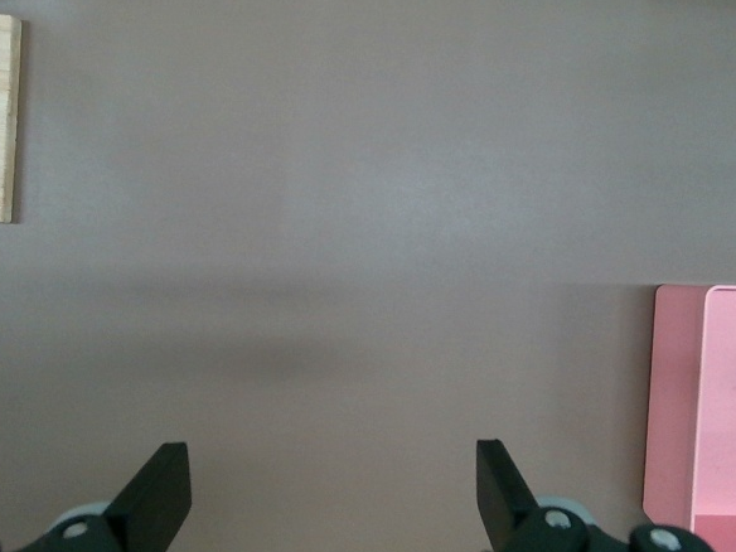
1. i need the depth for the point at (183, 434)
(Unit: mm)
It's 607 mm away.
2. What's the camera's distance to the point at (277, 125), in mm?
The camera is 582 mm from the point at (277, 125).
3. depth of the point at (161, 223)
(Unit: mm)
587 mm.
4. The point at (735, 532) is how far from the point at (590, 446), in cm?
They're about 19.3 cm apart.
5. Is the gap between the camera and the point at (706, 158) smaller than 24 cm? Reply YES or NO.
NO
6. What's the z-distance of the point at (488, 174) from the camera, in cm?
That's 59.3 cm.
